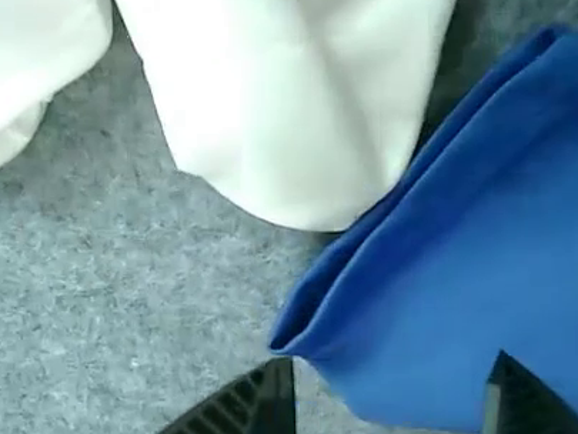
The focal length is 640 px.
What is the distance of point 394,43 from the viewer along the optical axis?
0.136m

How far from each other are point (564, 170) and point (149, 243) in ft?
0.364

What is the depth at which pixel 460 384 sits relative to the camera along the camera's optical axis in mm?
170

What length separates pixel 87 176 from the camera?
179 mm

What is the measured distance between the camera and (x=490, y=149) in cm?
15.2

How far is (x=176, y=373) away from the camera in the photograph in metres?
0.191

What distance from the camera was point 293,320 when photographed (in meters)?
0.168

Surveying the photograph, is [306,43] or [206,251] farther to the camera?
[206,251]

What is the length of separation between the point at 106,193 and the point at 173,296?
34mm

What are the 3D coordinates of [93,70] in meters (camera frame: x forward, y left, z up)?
(0.170, 0.049, 0.037)

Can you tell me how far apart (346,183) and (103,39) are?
6.4 centimetres

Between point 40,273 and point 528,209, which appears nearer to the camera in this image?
point 528,209

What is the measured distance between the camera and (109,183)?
0.584ft

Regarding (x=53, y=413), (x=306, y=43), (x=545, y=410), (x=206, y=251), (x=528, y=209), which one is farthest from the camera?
(x=53, y=413)

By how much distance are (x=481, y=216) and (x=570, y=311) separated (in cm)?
3.5

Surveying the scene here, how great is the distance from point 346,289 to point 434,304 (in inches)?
1.03

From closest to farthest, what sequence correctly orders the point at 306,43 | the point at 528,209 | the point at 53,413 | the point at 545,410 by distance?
the point at 545,410 < the point at 306,43 < the point at 528,209 < the point at 53,413

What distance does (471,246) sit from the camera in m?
0.163

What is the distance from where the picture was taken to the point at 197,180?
0.174 metres

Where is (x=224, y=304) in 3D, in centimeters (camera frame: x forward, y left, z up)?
(18.3, 1.8, -2.5)

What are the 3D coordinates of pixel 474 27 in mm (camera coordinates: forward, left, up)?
(153, -44, 44)

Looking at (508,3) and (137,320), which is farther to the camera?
(137,320)

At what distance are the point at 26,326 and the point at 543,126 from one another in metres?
0.154
